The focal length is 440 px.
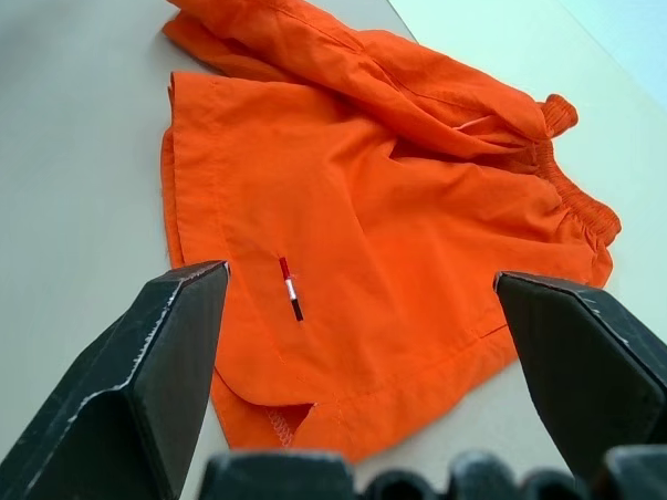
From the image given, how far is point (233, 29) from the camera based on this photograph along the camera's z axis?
287 millimetres

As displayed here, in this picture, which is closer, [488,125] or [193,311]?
[193,311]

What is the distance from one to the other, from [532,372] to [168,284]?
0.234 ft

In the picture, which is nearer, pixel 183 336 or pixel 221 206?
pixel 183 336

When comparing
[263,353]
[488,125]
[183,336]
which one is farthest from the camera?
[488,125]

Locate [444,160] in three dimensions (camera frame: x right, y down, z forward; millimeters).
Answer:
(75, -61, 296)

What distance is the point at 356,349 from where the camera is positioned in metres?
0.216

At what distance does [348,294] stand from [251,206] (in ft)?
0.246

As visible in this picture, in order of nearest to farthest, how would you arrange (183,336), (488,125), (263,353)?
(183,336) → (263,353) → (488,125)

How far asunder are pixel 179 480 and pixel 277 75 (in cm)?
27.3

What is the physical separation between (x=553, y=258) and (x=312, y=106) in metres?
0.187

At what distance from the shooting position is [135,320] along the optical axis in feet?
0.217

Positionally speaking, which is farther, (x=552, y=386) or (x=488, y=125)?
(x=488, y=125)

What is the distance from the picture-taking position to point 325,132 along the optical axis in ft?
0.915

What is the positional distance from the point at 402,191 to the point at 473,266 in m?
0.065

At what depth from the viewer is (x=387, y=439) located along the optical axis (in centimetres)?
19.6

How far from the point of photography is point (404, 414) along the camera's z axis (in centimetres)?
20.5

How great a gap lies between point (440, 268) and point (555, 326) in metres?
0.185

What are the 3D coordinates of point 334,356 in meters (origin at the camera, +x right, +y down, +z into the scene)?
(0.001, 0.052, 0.213)

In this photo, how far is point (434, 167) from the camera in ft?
0.942

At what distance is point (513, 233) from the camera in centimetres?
29.2

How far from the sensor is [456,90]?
0.287 meters

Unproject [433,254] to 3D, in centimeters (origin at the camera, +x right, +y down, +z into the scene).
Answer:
(6.0, 0.3, 26.5)
